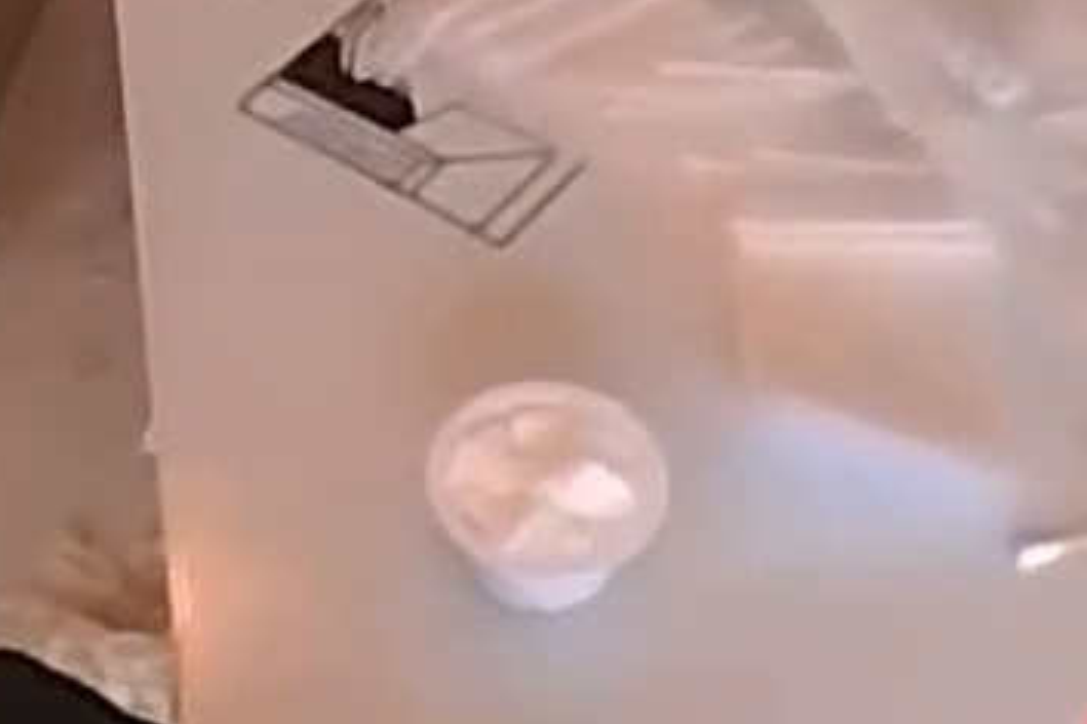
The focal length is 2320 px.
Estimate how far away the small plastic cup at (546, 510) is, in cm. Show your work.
Edge pixels: (425, 495), (670, 495)
Physical size ≈ 5.7 cm
Size in the image = 670 − 425 = 245 px
Depth = focal length × physical size ÷ size in the image = 2320 × 5.7 ÷ 245 = 54.0 cm
